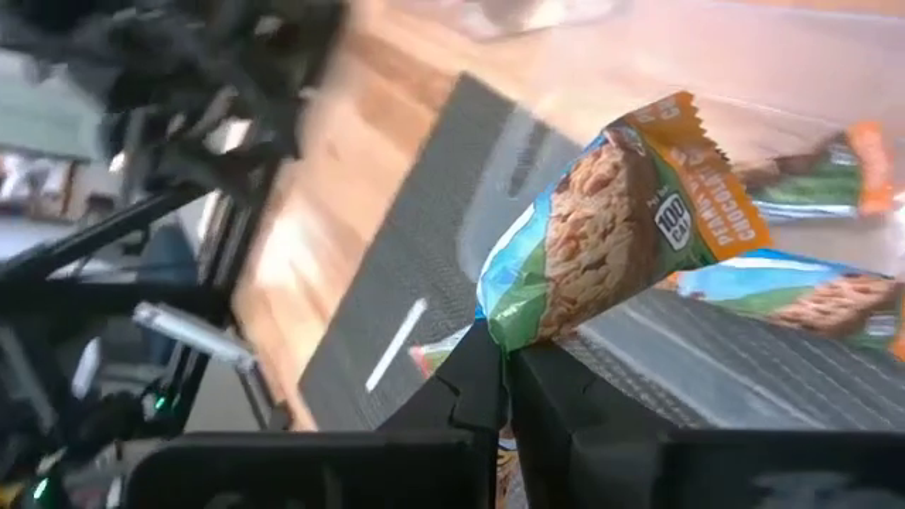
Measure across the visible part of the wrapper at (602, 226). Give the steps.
Real span ≈ 2.9 cm
Opposite edges: (574, 162), (632, 294)
Apparent span = √((632 - 574)² + (294 - 162)²) = 144 px
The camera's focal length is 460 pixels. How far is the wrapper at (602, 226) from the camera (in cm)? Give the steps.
Depth = focal length × real span / apparent span = 460 × 2.9 / 144 = 9.3 cm
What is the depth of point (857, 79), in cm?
19.6
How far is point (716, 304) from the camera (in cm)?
20.3
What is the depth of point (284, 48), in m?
0.484
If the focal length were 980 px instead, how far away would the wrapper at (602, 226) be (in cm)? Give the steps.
Depth = focal length × real span / apparent span = 980 × 2.9 / 144 = 19.7 cm
